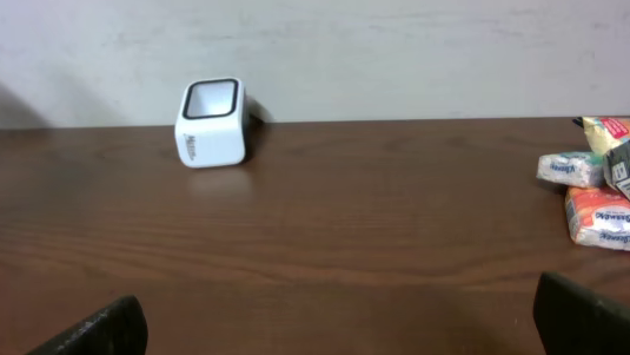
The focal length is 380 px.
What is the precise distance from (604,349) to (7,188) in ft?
2.17

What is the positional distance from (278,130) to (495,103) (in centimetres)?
33.5

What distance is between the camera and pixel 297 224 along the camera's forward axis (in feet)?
1.31

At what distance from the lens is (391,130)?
57.8 centimetres

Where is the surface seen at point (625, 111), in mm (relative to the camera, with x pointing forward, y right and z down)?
(539, 456, -97)

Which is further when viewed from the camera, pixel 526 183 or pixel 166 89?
pixel 166 89

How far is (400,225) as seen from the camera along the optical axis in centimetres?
38.2

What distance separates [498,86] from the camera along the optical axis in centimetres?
55.2

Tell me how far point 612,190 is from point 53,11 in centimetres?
78.4

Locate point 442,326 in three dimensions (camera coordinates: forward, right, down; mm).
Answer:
(278, 94, 110)

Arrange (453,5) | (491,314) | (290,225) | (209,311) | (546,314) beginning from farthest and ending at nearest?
(453,5)
(290,225)
(209,311)
(491,314)
(546,314)

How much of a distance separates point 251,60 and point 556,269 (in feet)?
1.59

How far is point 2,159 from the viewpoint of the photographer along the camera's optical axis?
0.62 metres

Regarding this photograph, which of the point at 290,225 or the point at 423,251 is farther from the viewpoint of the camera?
the point at 290,225

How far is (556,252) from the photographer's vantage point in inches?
12.94

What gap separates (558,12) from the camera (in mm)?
490

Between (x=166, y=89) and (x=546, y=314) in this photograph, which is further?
(x=166, y=89)

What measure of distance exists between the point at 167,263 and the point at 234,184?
14.1cm

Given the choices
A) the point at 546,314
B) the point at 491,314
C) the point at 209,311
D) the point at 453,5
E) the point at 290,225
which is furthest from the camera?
the point at 453,5

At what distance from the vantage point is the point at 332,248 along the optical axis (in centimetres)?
36.4

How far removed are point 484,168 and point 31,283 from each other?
0.49 m

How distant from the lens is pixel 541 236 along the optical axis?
1.142 feet

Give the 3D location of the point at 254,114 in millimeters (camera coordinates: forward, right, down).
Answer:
(640, -99, -104)
